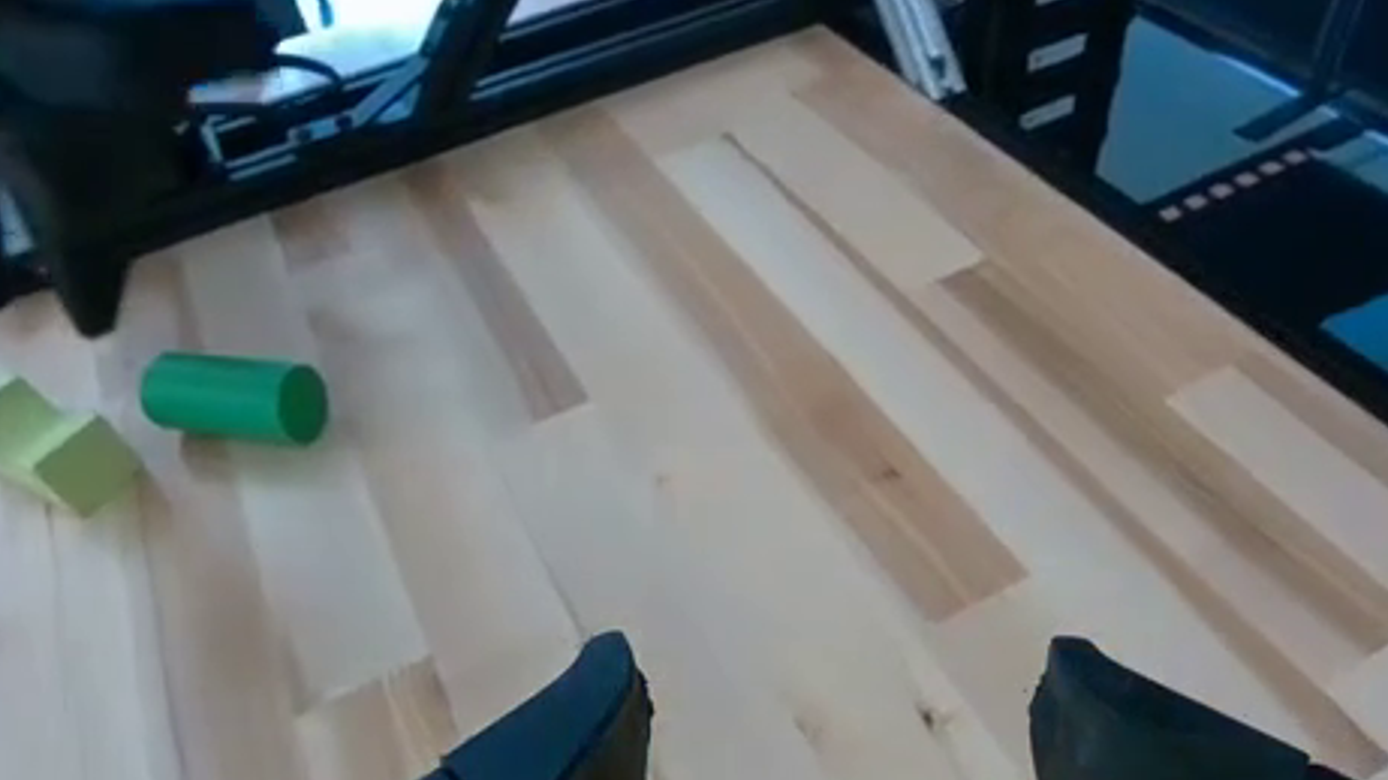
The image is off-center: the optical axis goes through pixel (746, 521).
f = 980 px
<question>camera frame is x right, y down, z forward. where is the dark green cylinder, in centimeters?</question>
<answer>(-19.7, -4.6, 35.7)</answer>
